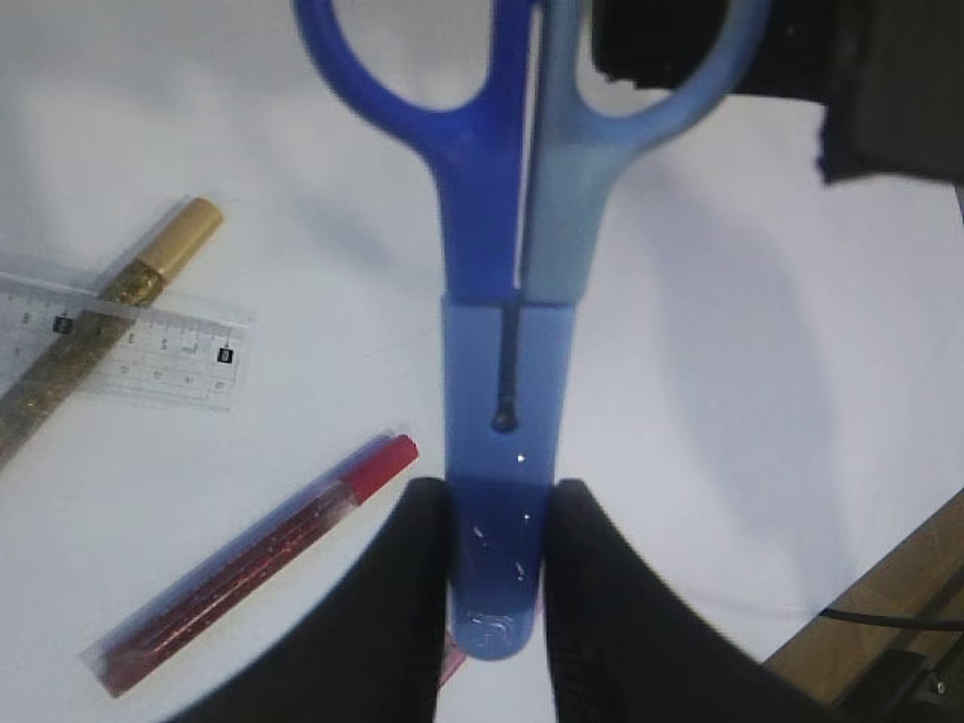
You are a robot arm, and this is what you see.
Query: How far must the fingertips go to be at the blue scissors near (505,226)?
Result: 5 cm
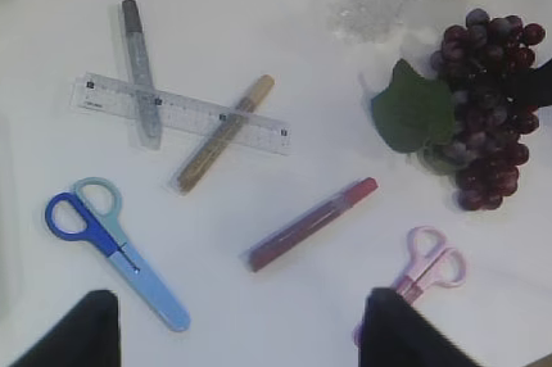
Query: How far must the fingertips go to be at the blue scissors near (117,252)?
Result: 31 cm
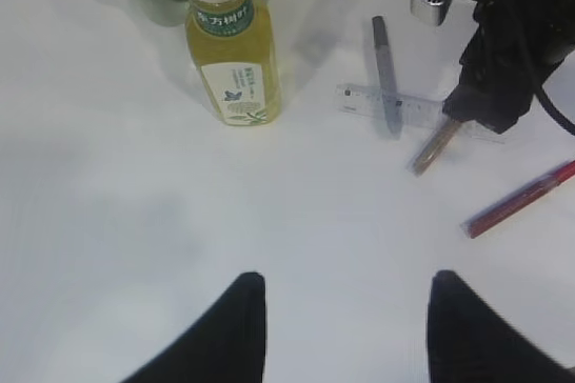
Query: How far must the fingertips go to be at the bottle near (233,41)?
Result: 28 cm
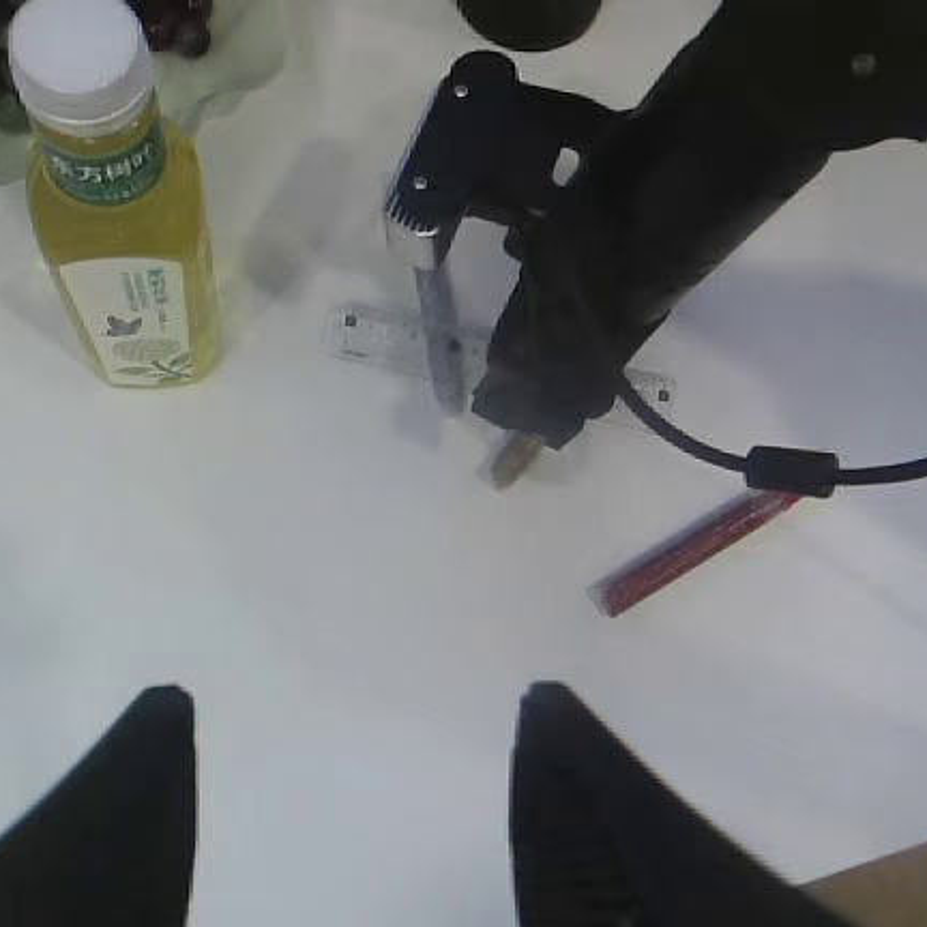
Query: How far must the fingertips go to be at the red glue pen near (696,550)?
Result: 39 cm
